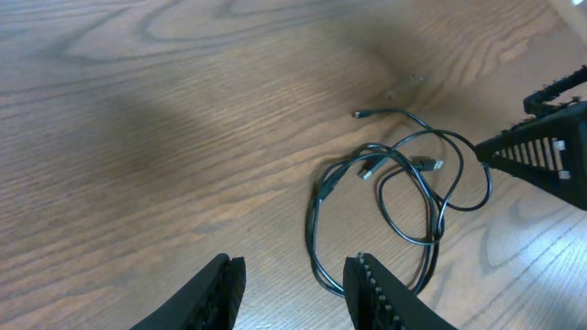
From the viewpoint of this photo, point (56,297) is 0.246m away.
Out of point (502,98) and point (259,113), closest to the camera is point (259,113).
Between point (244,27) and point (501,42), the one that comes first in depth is point (244,27).
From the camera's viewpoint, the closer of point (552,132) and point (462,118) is point (552,132).
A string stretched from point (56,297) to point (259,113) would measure 0.257m.
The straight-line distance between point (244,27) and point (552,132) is 0.350m.
